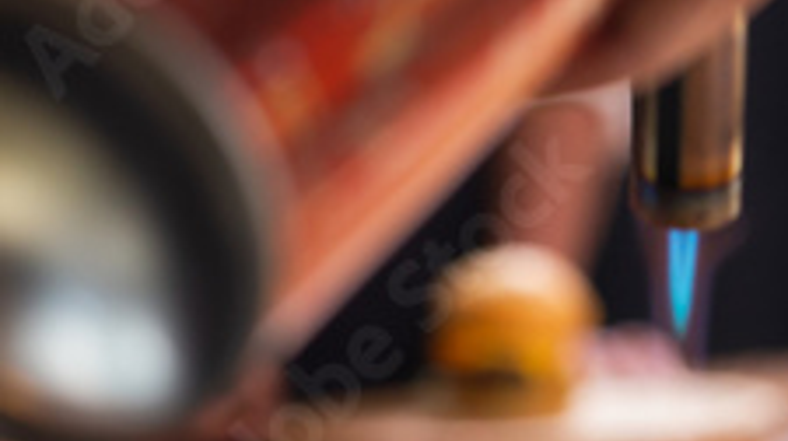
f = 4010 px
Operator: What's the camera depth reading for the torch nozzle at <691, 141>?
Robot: 992 mm
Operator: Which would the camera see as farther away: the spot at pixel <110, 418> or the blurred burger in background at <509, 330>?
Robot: the blurred burger in background at <509, 330>
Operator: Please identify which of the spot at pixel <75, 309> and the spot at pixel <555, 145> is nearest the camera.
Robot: the spot at pixel <75, 309>
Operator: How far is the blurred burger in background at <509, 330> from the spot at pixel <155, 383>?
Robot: 1879 mm
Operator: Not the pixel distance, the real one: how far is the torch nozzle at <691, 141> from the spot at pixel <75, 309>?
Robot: 390 mm
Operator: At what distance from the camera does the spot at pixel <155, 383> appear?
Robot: 616 mm
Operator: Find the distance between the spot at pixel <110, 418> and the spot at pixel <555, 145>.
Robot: 2468 mm
